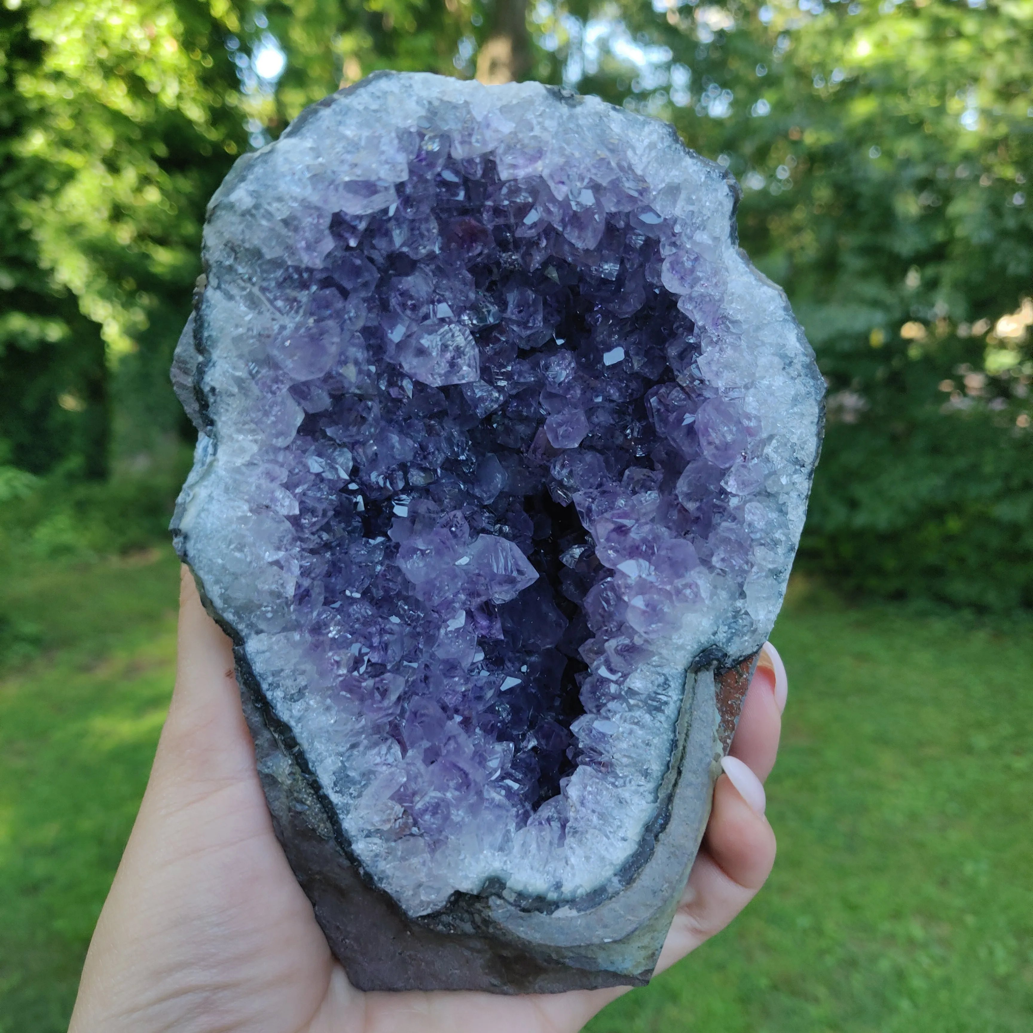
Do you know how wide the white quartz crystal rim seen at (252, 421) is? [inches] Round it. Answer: ~5 in.
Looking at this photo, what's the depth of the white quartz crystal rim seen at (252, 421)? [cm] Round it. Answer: ~20 cm.
